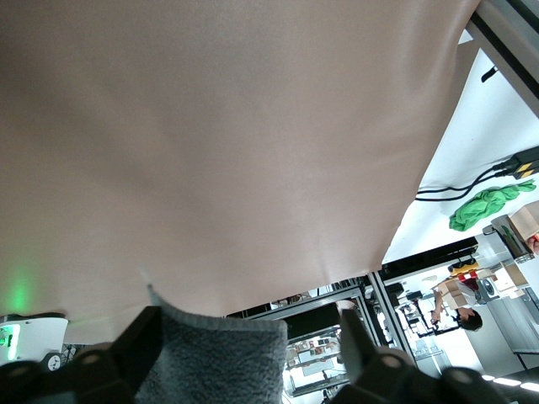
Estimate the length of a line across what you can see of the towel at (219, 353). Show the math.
Physical size ≈ 5.7 cm
Endpoints: (163, 347), (284, 362)
Size in pixels = √((284 - 163)² + (362 - 347)²) = 122 px
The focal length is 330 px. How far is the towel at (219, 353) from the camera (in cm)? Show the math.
Distance from the camera = focal length · physical size / size in pixels = 330 · 5.7 / 122 = 15.4 cm
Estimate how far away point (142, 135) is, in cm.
36.8
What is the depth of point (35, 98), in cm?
29.3
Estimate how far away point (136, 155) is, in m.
0.395
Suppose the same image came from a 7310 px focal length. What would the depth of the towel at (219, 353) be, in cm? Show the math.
Distance from the camera = focal length · physical size / size in pixels = 7310 · 5.7 / 122 = 341.5 cm
